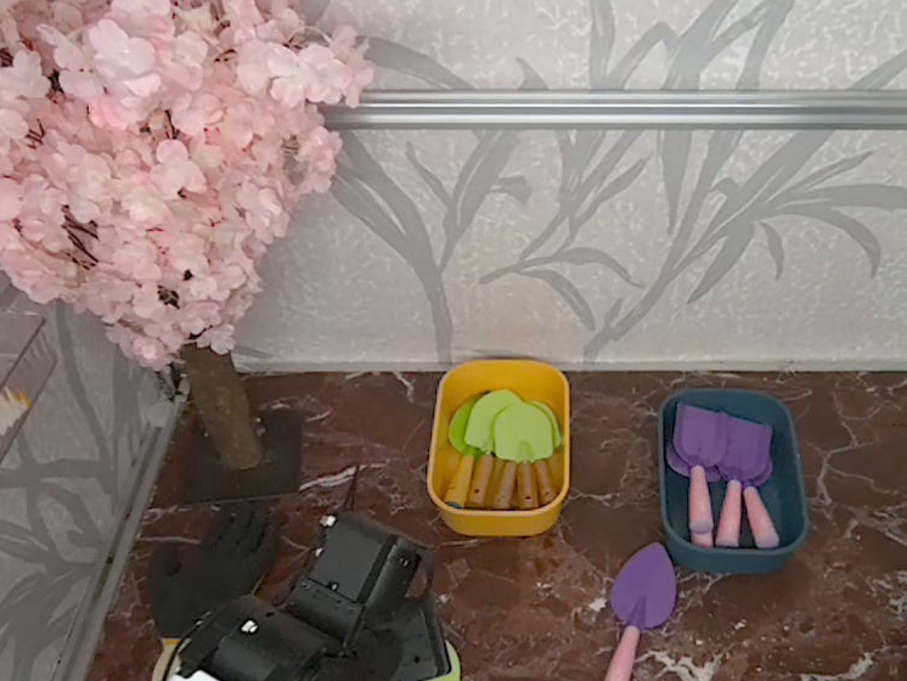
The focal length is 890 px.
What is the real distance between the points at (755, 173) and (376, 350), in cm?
56.0
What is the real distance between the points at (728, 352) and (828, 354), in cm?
14.3
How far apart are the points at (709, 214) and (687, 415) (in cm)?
24.7
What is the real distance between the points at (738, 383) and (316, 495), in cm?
57.8
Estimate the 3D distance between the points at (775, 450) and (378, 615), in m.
0.657
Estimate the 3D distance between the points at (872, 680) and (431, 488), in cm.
52.7
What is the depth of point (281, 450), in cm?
114.3
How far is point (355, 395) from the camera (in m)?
1.212
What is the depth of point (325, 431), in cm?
117.0
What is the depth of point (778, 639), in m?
0.979
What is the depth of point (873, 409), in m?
1.196
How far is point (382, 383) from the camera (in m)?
1.225
